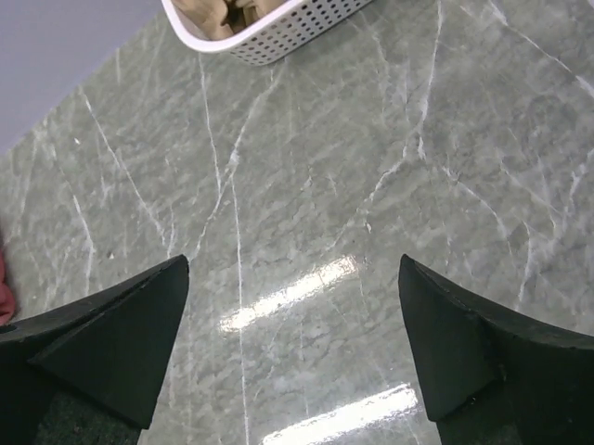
Input: Of pixel 216,67 and pixel 325,424, which lies nearer to the camera?
Output: Pixel 325,424.
Input: Of pixel 350,375 and pixel 43,173, which lies nearer to the camera?
Output: Pixel 350,375.
Input: Of pixel 389,178 and pixel 214,358, which lies nearer to the camera?
Output: Pixel 389,178.
Input: So how far away from us is pixel 117,269 in this picture? Measure in m.
Output: 0.498 m.
